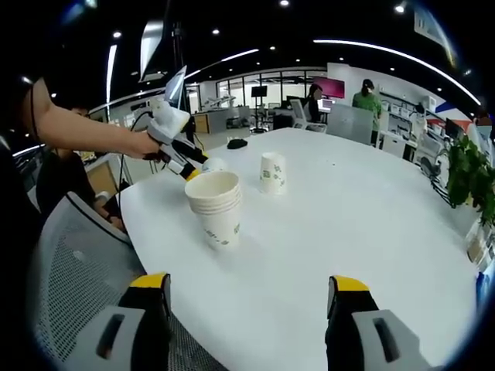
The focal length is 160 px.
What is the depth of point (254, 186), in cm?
41.2
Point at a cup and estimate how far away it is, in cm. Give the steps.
Pixel: (274, 174)
Edges: (261, 173), (285, 173)
Span in pixels = 285 - 261 = 24 px
True span ≈ 5.6 cm
Depth = focal length · true span / span in pixels = 160 · 5.6 / 24 = 37.3 cm
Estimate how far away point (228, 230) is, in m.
0.227
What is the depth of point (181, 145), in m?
0.346
